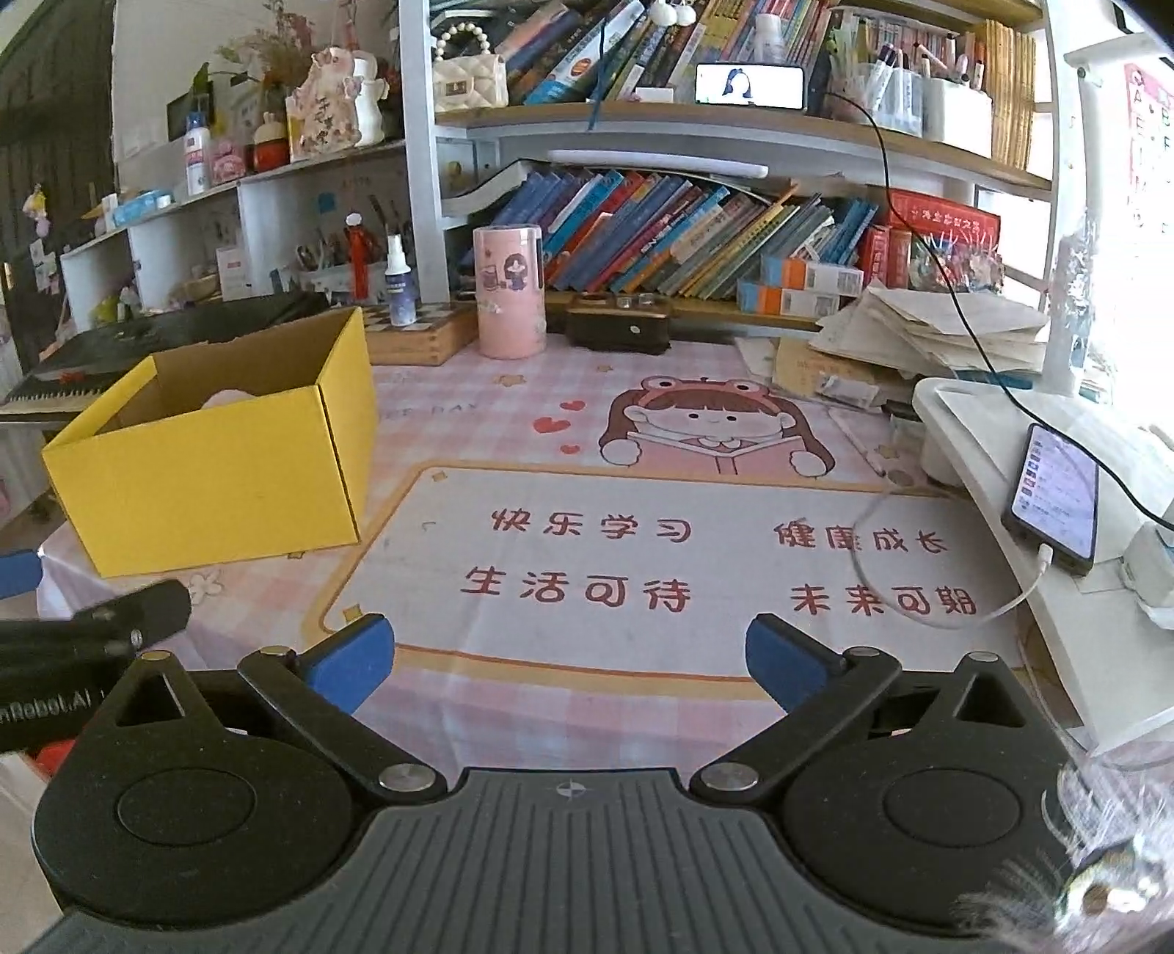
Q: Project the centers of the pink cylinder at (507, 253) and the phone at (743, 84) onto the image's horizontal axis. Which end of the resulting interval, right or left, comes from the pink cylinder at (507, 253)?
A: left
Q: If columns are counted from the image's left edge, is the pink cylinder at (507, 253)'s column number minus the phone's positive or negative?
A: negative
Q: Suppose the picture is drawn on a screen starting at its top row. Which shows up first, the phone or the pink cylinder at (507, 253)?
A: the phone
